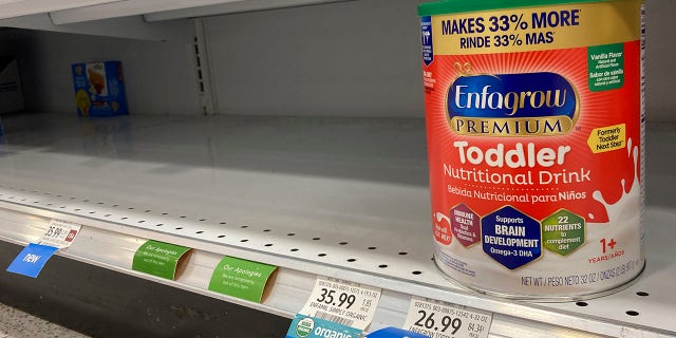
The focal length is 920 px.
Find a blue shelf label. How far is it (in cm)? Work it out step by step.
Pixel: (32, 260)
Edges: (10, 271), (55, 247)
Size in the image = √((55 - 10)² + (271 - 247)²) = 51 px
True size ≈ 4.4 cm
Depth = focal length × true size / size in the image = 920 × 4.4 / 51 = 79.4 cm
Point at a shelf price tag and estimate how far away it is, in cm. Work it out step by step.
Pixel: (342, 302)
Edges: (308, 299), (377, 305)
Size in the image = √((377 - 308)² + (305 - 299)²) = 69 px
True size ≈ 4.6 cm
Depth = focal length × true size / size in the image = 920 × 4.6 / 69 = 61.3 cm
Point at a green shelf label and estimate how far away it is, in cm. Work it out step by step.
Pixel: (241, 278)
Edges: (211, 277), (268, 279)
Size in the image = √((268 - 211)² + (279 - 277)²) = 57 px
True size ≈ 4.1 cm
Depth = focal length × true size / size in the image = 920 × 4.1 / 57 = 66.2 cm
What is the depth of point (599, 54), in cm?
50.5
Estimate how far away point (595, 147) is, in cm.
51.4
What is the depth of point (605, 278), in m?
0.535
